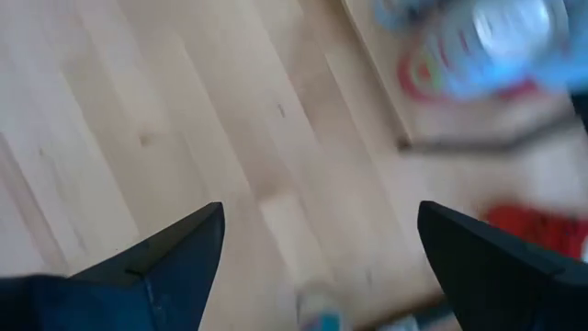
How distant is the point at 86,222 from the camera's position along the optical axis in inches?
13.68

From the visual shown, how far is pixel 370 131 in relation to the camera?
1.136ft

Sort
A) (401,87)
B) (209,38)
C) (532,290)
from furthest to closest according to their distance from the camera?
(209,38) > (401,87) > (532,290)

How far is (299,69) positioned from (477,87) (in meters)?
0.186

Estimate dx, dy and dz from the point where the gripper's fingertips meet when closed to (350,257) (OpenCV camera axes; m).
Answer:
(0.056, 0.088, 0.243)

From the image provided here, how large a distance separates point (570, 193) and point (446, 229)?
15.04 inches

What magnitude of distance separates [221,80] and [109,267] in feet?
1.012

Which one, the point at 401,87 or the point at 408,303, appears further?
the point at 408,303

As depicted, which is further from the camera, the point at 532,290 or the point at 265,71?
the point at 265,71

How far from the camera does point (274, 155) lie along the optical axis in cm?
34.6

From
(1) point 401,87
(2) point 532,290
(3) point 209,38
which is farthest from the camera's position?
(3) point 209,38

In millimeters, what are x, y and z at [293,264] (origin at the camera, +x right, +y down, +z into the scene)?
(-1, 114, 351)

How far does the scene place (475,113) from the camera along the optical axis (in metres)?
0.335

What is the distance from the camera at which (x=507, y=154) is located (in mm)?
341

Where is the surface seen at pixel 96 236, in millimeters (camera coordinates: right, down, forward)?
(-231, 82, 348)

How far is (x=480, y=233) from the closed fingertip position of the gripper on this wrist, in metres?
0.049

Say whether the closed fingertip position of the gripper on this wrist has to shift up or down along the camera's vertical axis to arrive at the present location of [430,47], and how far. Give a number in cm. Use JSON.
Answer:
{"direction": "up", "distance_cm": 11.2}

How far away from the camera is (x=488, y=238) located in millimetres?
77

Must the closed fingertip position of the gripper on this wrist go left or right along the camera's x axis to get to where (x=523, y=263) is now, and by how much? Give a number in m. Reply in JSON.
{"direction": "right", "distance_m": 0.040}

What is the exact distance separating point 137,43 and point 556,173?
1.673ft

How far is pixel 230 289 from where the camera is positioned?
35.2 centimetres

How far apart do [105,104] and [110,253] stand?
0.570ft

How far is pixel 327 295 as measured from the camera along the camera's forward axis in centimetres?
35.3

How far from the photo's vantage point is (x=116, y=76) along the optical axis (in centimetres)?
34.0

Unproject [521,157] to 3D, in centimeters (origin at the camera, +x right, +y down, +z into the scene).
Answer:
(26.7, -1.1, 34.8)

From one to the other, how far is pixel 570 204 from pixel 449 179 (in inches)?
5.79
